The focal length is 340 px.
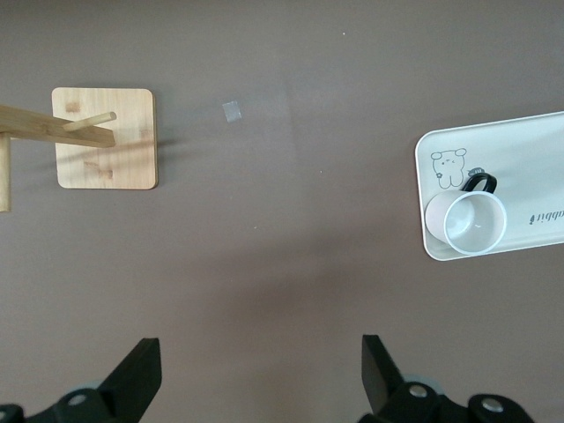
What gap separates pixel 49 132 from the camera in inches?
15.47

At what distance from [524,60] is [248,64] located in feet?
1.457

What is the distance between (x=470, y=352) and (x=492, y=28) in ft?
1.802

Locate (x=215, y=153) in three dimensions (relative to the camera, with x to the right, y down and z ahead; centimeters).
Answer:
(-11.4, -10.1, 55.9)

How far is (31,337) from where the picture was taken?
0.598m

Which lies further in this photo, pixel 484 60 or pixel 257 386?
pixel 257 386

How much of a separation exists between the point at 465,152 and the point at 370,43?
0.236 meters

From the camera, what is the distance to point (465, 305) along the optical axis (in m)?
0.599

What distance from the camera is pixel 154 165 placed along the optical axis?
1.813ft

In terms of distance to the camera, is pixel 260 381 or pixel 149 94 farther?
pixel 260 381

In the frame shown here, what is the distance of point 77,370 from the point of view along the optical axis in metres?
0.607

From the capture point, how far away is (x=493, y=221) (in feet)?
1.772

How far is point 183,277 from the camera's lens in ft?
1.923

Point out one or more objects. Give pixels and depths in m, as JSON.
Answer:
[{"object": "cup", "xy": [471, 222], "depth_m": 0.579}]

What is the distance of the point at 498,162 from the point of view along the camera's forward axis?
0.566 m

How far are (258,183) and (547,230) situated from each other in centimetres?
50.3

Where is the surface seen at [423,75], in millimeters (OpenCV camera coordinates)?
(223, -225, 546)
